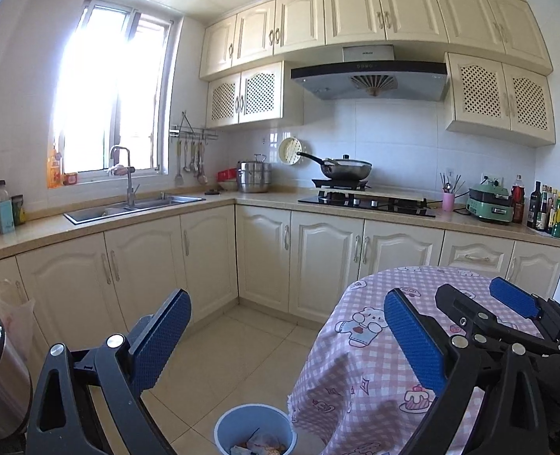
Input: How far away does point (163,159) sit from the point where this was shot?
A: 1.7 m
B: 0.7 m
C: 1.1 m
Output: A
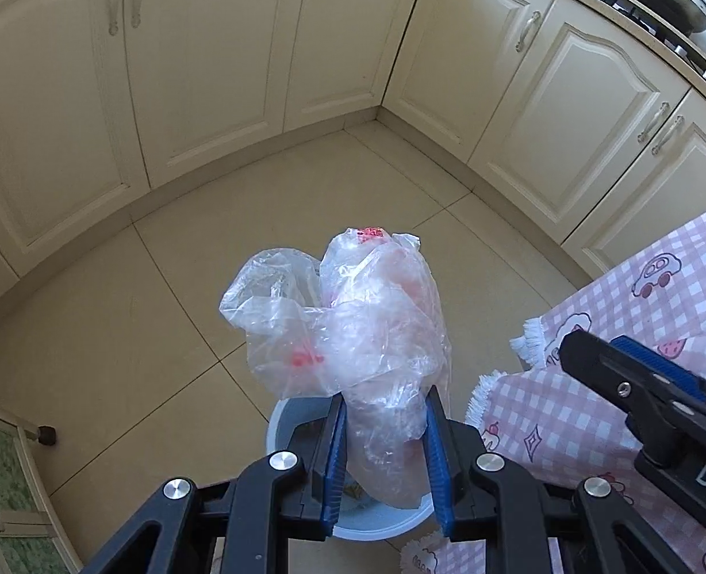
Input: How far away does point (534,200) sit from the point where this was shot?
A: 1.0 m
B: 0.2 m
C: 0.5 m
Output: A
